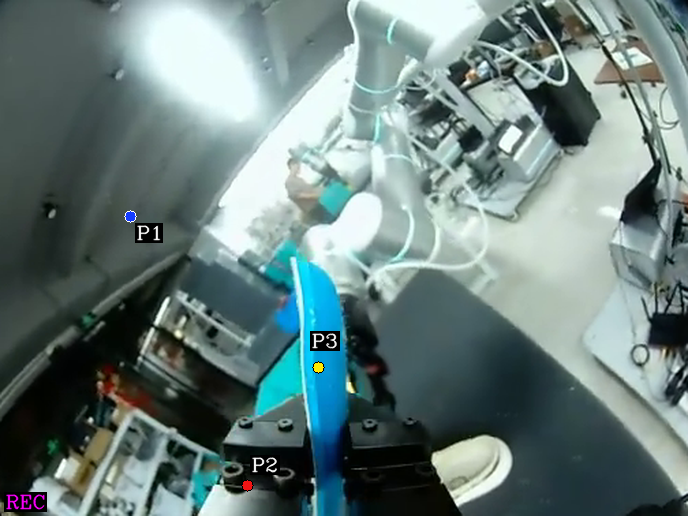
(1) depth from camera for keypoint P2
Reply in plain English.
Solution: Approximately 0.06 m.
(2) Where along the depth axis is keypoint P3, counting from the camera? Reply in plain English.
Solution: Its depth is about 0.08 m.
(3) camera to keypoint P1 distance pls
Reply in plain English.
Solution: About 3.25 m.
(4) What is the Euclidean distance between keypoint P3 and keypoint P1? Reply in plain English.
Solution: Roughly 4.41 m.
